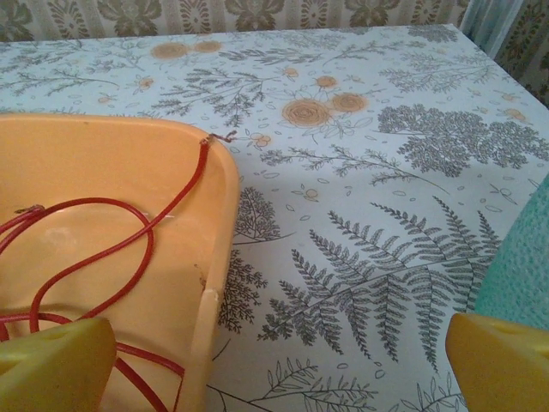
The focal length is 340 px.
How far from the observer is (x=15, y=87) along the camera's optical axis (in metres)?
0.308

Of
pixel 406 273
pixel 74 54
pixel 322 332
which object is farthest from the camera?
pixel 74 54

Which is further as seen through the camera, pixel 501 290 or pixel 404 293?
pixel 404 293

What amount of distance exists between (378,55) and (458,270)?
259 millimetres

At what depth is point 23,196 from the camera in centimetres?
19.1

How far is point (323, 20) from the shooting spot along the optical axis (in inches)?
16.10

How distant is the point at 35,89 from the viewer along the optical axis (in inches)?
12.06

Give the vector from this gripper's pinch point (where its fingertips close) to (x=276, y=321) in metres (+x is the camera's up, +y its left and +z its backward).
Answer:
(-0.022, 0.001, -0.073)

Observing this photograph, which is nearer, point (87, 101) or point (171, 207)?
point (171, 207)

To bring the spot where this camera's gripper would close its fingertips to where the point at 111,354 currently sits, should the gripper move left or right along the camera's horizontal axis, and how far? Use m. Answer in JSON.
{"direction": "left", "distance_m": 0.048}

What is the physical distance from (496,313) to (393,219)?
0.261 ft

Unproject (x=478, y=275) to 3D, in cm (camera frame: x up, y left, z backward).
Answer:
(-3.9, -11.1, -18.3)

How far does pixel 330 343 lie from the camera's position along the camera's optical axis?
0.523 feet

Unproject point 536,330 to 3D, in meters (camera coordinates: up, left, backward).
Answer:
(-0.029, -0.061, -0.077)

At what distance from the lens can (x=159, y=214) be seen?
198 mm

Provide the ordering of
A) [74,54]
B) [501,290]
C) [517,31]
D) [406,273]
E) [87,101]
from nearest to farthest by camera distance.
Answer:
1. [501,290]
2. [406,273]
3. [87,101]
4. [74,54]
5. [517,31]

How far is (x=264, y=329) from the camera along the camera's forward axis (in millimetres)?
164

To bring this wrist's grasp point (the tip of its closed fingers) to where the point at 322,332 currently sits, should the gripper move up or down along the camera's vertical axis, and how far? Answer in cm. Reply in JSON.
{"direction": "down", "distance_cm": 2.6}

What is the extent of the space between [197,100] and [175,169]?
0.139 m

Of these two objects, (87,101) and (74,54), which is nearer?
(87,101)

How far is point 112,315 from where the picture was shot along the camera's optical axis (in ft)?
0.539

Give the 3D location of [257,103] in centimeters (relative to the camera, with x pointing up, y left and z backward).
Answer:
(8.9, 1.7, -29.3)

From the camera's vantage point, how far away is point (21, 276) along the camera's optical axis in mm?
176

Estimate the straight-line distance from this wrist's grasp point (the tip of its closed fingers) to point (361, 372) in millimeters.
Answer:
80

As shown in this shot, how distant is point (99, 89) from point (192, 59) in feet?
0.314

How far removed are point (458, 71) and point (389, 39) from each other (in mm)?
91

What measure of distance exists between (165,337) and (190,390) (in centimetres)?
7.6
